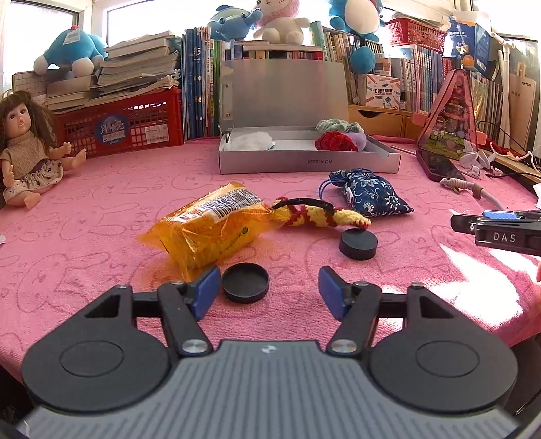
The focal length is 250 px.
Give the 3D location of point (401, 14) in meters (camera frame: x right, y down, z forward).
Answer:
(0.420, -0.639, 0.539)

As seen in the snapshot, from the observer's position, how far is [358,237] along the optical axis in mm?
211

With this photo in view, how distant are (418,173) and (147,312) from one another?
0.468 meters

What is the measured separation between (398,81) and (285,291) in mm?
710

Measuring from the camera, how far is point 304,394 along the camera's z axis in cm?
4.3

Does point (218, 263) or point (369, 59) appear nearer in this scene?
point (218, 263)

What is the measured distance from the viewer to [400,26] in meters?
0.563

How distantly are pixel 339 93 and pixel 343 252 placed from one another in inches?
20.37

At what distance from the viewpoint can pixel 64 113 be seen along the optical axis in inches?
18.36

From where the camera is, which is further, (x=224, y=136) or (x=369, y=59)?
(x=369, y=59)

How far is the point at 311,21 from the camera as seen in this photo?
0.555 metres

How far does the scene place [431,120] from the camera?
0.525 m

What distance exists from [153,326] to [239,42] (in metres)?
0.644

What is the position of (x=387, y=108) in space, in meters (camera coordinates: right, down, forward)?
(0.339, -0.301, 0.631)

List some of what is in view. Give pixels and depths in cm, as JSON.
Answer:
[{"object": "blue flowered pouch", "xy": [370, 198], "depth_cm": 25.0}, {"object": "pink cloth", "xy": [101, 209], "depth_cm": 27.5}, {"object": "black round case", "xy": [358, 244], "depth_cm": 20.2}, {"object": "open grey box", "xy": [309, 162], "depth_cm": 37.5}, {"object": "orange packet", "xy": [210, 230], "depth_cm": 17.9}, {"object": "black lid", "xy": [246, 282], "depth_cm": 17.0}]

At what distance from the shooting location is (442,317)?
70 millimetres

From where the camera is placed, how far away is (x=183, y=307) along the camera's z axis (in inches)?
3.17

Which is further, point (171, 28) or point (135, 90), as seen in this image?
point (171, 28)
